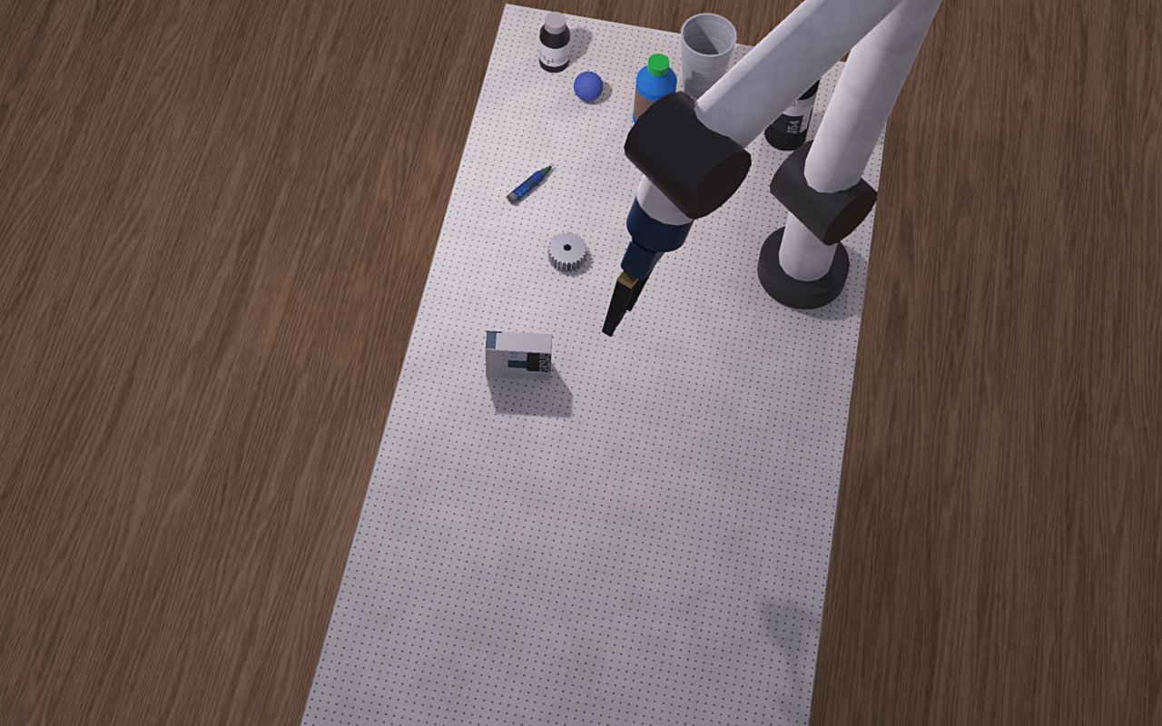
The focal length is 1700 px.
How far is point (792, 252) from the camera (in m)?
2.23
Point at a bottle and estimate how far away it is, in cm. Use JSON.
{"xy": [554, 44], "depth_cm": 242.0}
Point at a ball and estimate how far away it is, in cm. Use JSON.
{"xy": [588, 86], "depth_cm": 241.7}
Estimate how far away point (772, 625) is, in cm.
206.2
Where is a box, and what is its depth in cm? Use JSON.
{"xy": [518, 355], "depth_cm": 216.6}
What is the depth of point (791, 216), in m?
2.19
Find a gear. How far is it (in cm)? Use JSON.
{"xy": [566, 251], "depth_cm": 229.6}
